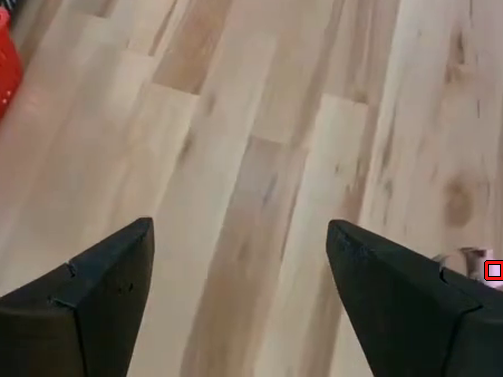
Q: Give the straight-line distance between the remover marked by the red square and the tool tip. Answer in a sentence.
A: The gap between the jaw tips and the remover marked by the red square is about 19.5 centimetres.
